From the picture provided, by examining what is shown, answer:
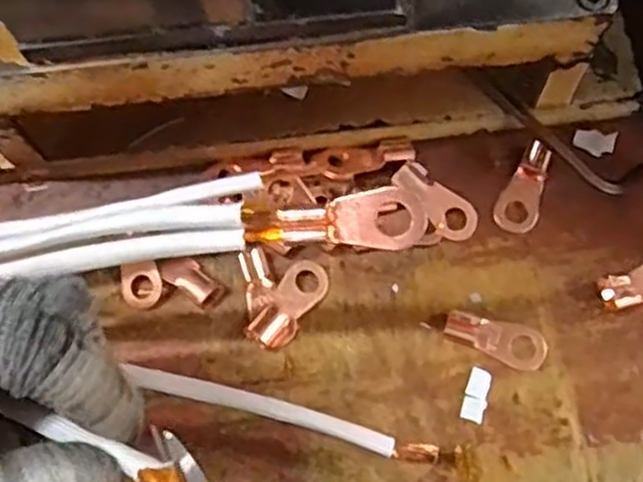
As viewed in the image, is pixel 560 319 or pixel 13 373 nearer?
pixel 13 373

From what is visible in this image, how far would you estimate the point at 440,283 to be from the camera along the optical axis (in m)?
0.330

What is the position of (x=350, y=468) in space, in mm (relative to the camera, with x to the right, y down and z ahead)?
(12, 90, 306)

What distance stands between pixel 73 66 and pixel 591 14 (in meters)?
0.184

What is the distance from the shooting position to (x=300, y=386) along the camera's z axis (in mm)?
318

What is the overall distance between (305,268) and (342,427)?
71mm

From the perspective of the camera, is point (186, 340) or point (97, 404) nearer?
point (97, 404)

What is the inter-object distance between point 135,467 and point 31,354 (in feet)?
0.130

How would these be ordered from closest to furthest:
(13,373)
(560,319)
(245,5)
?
(13,373) → (245,5) → (560,319)

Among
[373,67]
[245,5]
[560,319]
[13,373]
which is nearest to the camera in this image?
[13,373]

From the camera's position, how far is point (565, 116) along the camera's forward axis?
0.342 m

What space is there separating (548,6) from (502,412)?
0.158 meters

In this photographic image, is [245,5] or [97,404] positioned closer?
[97,404]

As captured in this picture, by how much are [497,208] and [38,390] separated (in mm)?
213

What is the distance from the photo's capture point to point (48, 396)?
0.193 metres

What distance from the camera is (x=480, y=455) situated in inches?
12.03

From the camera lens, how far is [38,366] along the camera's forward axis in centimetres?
18.9

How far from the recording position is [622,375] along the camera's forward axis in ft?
1.026

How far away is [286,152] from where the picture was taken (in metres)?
0.348

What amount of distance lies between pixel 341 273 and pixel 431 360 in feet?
0.175

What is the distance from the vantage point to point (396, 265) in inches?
13.09

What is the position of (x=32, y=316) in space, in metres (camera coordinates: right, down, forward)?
(-0.072, 0.019, 0.191)

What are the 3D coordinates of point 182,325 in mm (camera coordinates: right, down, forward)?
(-59, 36, 329)
